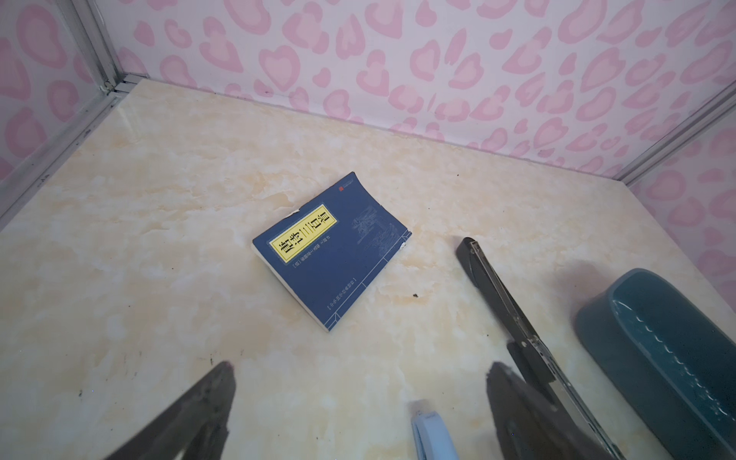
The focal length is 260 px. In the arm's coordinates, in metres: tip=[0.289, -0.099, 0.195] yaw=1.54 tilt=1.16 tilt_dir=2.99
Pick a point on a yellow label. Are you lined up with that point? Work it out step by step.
Yellow label: pixel (305, 232)
Where the gripper would land, going straight down: (304, 423)
Offset right in the image ~ -0.023 m
Offset up in the image ~ 0.183 m
Image right, in the arm's axes = (cos(yaw), sin(yaw)) = (cos(1.54), sin(1.54)) = (0.031, 1.000)
Image up, in the arm's axes = (-sin(yaw), cos(yaw)) = (-1.000, 0.031)
Move = offset right * image right + offset up * image up = -0.023 * (0.031, 1.000) + 0.183 * (-1.000, 0.031) = (-0.184, -0.017) m
New position = tip + move = (0.289, -0.099) + (-0.184, -0.017) = (0.105, -0.116) m
Distance to move = sqrt((-0.184)**2 + (-0.017)**2) = 0.185 m
Lined up (within 0.02 m)? 0.185 >= 0.02, so no
